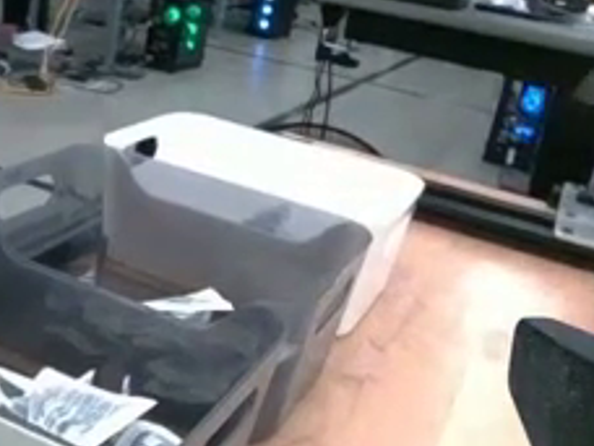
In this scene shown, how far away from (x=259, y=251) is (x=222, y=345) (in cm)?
13.6

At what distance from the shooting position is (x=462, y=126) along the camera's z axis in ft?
12.98

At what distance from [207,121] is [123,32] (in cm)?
325.7

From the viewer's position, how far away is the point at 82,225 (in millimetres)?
516

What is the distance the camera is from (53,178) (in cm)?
49.5

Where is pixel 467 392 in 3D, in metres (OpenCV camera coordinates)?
(0.091, 0.093, 0.494)

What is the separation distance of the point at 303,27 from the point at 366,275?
4388 mm

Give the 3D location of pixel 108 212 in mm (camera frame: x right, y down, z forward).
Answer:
(-121, -7, 528)

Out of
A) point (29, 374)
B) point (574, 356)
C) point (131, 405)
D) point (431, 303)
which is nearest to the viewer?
point (574, 356)

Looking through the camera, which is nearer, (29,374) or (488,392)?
(29,374)

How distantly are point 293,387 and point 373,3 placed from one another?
2.636ft

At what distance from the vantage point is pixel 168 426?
38.3 cm

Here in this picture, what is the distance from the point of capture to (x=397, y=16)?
1.16m

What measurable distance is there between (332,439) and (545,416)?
0.32 m

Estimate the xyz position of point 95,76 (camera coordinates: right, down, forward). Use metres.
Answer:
(-0.875, -0.632, 3.550)

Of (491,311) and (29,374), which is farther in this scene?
(491,311)

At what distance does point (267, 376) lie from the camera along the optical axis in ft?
1.10

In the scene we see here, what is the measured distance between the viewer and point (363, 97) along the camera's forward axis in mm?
4150

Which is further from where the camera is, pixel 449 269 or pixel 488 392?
pixel 449 269

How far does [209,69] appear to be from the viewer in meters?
4.02

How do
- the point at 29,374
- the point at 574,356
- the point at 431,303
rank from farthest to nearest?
the point at 431,303 → the point at 29,374 → the point at 574,356

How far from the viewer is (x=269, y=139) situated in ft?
1.95

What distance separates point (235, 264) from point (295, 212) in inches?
1.98
